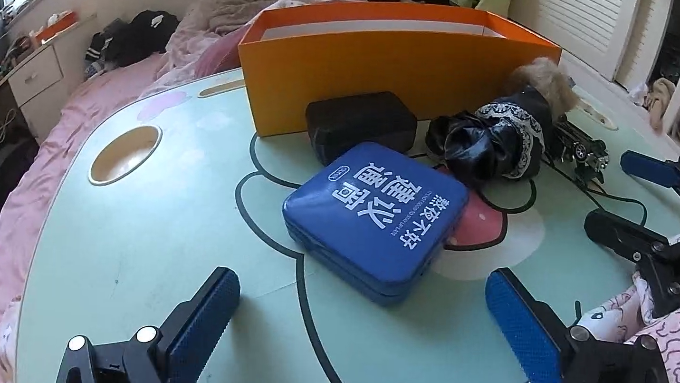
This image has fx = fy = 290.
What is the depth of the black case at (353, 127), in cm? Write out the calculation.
Physical size ≈ 6.0 cm
Edge pixels: (309, 135), (416, 118)
Apparent size = √((416 − 309)² + (135 − 118)²) = 108 px
Depth = focal length × physical size ÷ apparent size = 290 × 6.0 ÷ 108 = 16.1 cm
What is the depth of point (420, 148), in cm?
17.6
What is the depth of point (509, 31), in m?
0.22
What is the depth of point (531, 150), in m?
0.14
